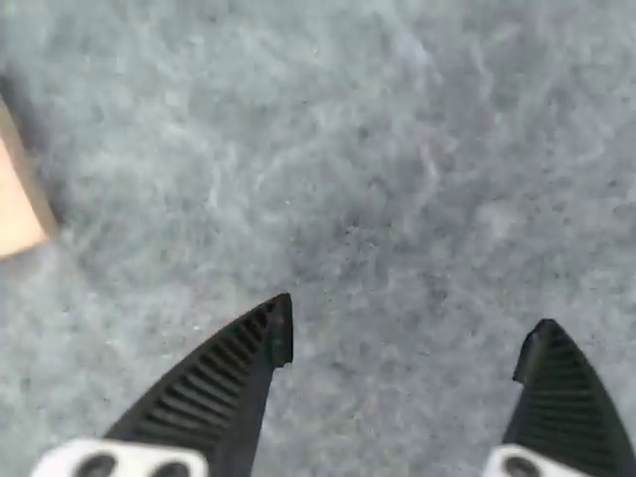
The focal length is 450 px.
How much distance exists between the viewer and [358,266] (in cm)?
14.4

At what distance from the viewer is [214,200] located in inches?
5.52

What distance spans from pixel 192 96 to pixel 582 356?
0.12 m

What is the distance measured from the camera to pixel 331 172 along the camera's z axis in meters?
0.14

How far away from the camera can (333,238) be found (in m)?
0.14

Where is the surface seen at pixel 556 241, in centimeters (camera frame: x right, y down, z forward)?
(7.8, 0.3, 14.5)

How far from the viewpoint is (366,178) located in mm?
141

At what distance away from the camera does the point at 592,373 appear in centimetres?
9.7

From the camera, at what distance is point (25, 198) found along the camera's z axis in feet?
0.43

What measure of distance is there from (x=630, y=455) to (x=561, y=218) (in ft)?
0.27

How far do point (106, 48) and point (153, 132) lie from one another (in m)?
0.03

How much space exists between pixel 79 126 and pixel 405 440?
14.5 centimetres

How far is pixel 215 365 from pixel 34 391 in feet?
0.28

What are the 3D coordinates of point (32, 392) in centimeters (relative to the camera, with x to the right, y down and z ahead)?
(-9.1, 5.1, 14.6)

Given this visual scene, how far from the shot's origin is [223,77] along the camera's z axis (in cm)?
13.6

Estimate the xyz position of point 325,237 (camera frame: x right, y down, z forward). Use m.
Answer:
(0.004, 0.001, 0.143)

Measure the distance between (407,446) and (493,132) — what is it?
106 mm

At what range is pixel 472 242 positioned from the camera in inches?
5.68
